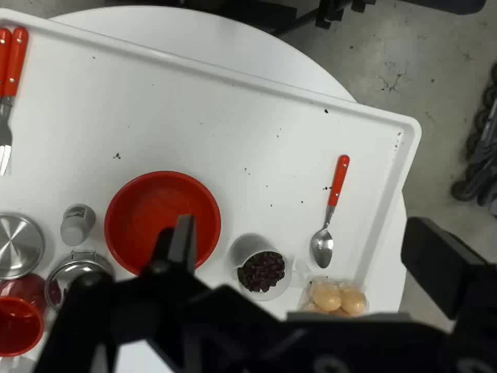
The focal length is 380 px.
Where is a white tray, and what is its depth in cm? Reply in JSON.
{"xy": [205, 129], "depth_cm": 56.9}
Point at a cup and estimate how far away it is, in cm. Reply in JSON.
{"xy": [252, 248], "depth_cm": 61.6}
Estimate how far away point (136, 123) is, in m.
0.55
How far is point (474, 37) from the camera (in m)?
1.44
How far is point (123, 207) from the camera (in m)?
0.55
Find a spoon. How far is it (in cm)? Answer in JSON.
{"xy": [329, 212], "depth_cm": 64.1}
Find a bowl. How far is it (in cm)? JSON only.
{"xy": [158, 207], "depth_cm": 57.7}
